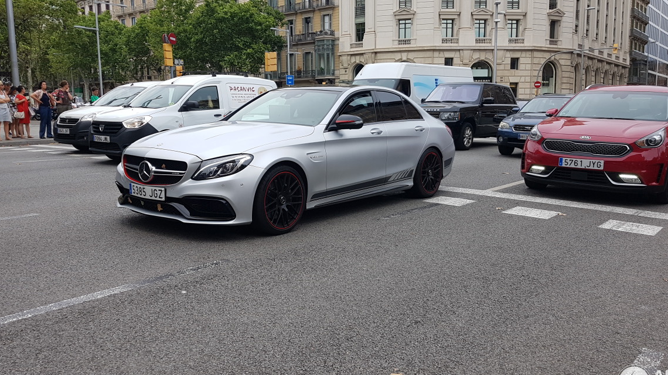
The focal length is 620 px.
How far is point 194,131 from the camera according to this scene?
641 cm

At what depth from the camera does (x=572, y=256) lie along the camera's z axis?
548 cm

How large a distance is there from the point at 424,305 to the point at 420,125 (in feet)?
14.3

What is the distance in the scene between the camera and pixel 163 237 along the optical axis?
5.83m

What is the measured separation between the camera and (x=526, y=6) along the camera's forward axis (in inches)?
2128

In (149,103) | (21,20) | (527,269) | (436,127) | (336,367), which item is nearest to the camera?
(336,367)

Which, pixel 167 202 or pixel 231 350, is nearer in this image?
pixel 231 350

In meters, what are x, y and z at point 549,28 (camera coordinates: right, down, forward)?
(19.52, -14.41, 56.01)

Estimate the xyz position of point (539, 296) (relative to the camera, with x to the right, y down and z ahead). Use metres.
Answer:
(1.45, 0.77, 4.35)

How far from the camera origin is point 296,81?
6340 centimetres

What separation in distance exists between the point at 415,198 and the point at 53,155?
399 inches

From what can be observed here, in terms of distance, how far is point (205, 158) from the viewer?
564cm

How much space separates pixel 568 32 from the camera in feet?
187

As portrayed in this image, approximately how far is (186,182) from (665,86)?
7.30 meters

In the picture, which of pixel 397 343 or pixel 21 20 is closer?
pixel 397 343

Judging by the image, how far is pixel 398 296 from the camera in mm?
4291

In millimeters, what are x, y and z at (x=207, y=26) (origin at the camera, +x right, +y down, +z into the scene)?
(-10925, -13934, 53303)

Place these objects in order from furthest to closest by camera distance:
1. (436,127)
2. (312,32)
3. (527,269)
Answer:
1. (312,32)
2. (436,127)
3. (527,269)

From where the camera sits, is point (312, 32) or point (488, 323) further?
point (312, 32)

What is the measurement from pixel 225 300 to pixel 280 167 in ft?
6.79

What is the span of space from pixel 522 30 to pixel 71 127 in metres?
47.3

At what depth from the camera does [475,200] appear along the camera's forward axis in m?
8.23

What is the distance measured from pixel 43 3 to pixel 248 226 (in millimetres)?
49084
